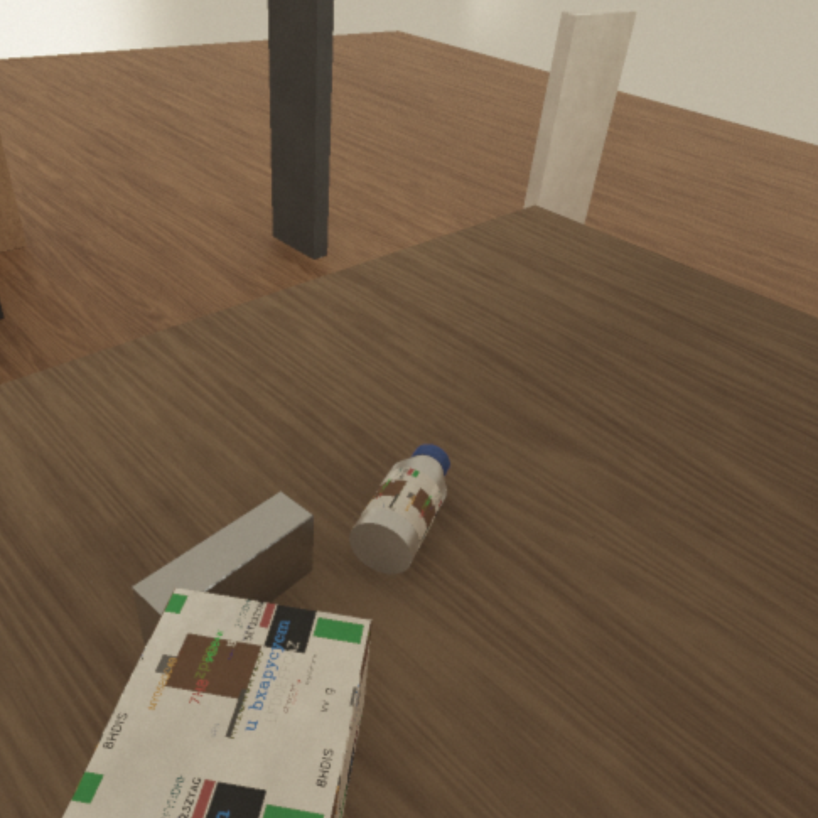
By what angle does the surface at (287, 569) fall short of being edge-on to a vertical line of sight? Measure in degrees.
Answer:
0
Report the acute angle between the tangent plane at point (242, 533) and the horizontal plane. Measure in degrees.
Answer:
0
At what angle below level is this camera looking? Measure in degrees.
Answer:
37
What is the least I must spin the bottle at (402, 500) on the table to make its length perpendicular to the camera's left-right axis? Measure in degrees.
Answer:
18
